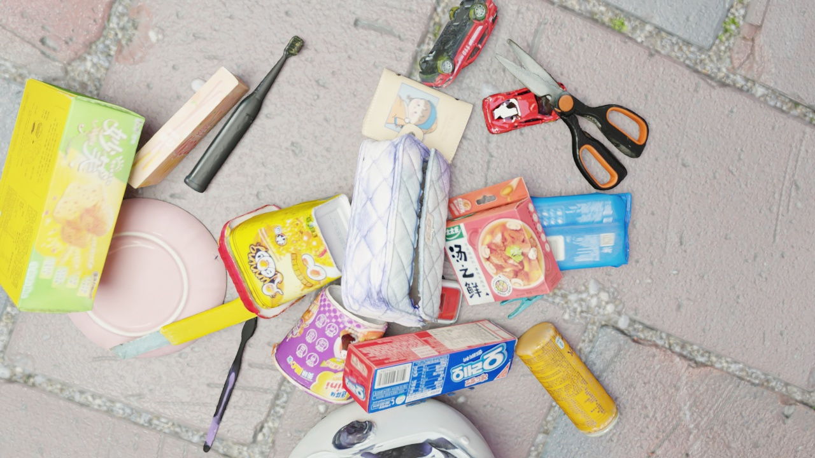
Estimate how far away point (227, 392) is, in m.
0.71
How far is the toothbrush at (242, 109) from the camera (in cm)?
67.2
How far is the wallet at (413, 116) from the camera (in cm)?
69.2
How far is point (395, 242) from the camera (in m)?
0.59
